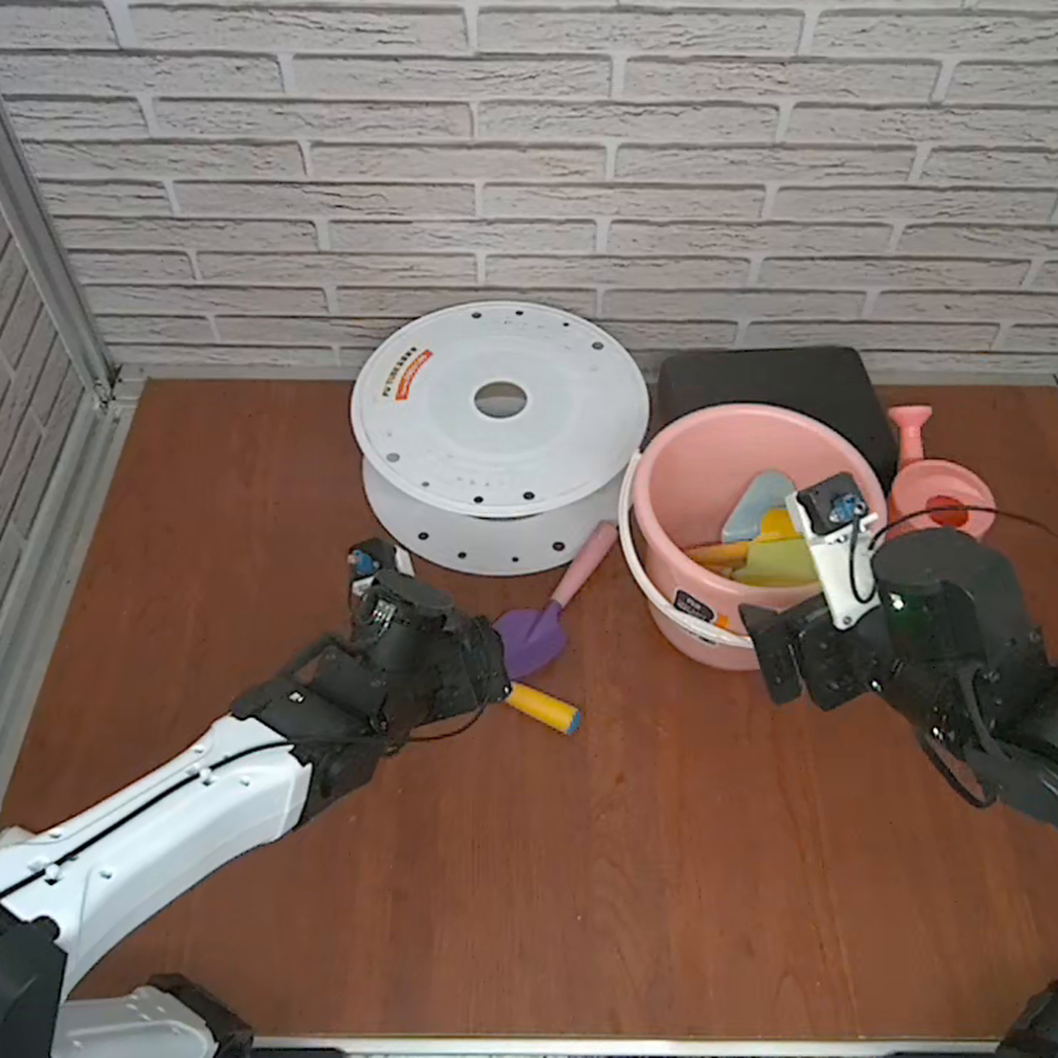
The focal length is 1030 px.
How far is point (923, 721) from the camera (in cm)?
57.6
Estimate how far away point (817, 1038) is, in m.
0.790
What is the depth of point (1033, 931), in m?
0.843
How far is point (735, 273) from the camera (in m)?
1.149
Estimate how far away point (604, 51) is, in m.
0.954
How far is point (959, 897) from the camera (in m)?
0.857
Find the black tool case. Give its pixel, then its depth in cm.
(843, 369), 117.7 cm
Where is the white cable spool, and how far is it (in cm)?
(491, 440), 104.6 cm
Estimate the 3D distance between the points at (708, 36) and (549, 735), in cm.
65.7
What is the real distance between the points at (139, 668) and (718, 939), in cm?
58.6
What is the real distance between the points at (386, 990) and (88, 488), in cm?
64.5
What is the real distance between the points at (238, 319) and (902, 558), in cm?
87.8
